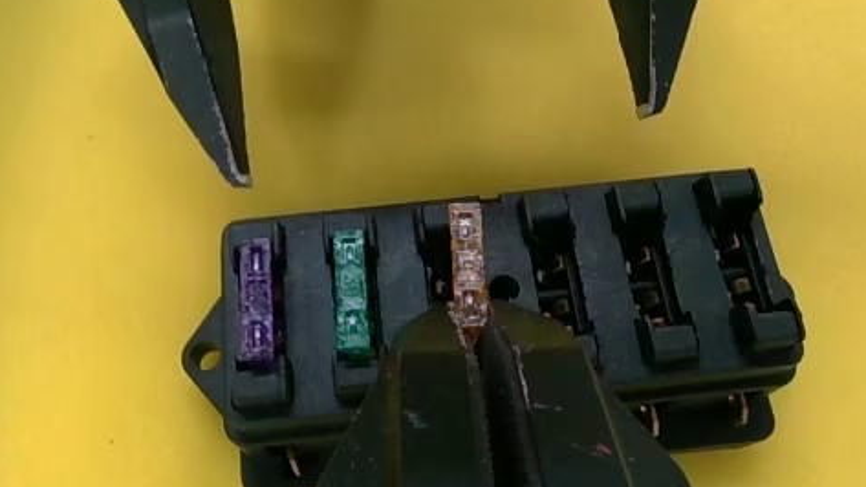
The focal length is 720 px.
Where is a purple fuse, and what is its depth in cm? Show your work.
Position in the image: (257, 321)
Edge pixels: (257, 238), (257, 368)
Size in pixels = 368 - 238 = 130 px
Physical size ≈ 2.1 cm
Distance = focal length × physical size / size in pixels = 720 × 2.1 / 130 = 11.6 cm
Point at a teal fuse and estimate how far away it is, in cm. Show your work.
Position in the image: (352, 303)
Edge pixels: (350, 231), (353, 359)
Size in pixels = √((353 - 350)² + (359 - 231)²) = 128 px
Physical size ≈ 2.0 cm
Distance = focal length × physical size / size in pixels = 720 × 2.0 / 128 = 11.2 cm
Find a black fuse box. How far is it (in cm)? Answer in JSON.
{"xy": [656, 268], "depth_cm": 11.6}
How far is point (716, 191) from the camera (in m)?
0.112
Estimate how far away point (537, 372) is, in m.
0.075
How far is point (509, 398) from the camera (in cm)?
7.3
